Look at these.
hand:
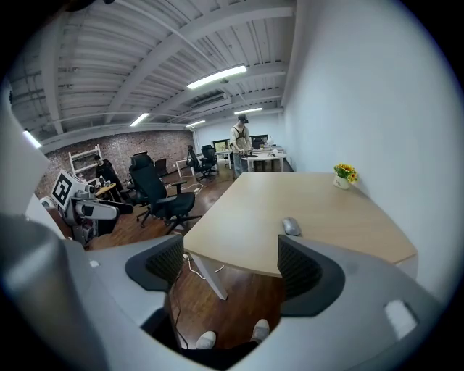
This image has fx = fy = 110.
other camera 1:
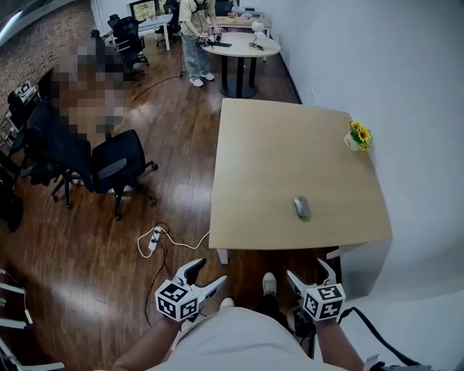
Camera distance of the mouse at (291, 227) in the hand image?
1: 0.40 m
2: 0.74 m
1

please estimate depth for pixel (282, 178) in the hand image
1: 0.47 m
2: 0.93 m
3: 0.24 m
2

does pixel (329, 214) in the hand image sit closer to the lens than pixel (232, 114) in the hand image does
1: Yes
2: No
1

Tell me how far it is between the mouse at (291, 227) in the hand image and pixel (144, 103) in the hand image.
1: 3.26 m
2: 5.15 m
2

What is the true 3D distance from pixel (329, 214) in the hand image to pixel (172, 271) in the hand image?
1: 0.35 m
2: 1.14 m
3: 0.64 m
3

